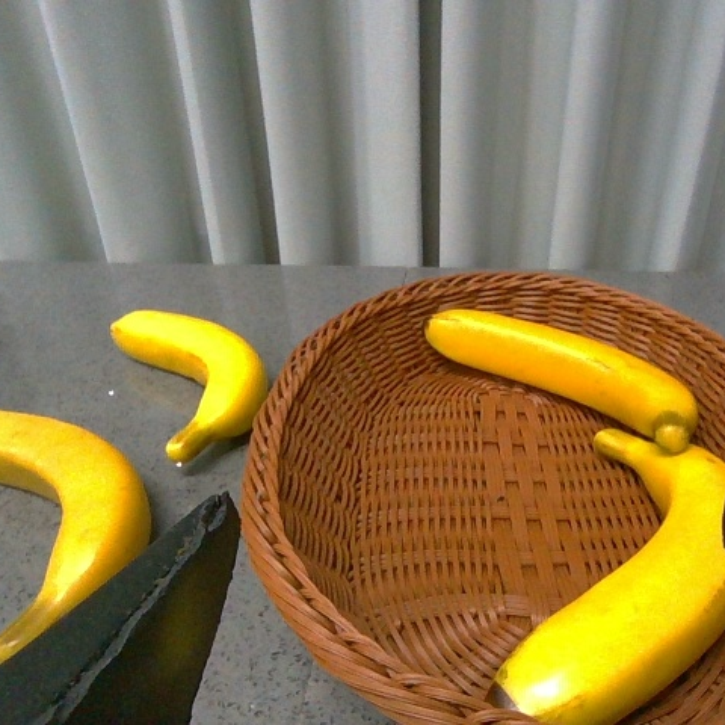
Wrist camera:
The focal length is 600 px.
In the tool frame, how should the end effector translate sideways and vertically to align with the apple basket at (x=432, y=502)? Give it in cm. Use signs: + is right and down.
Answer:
(0.1, 14.6)
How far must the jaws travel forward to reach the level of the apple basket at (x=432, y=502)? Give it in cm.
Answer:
16.1
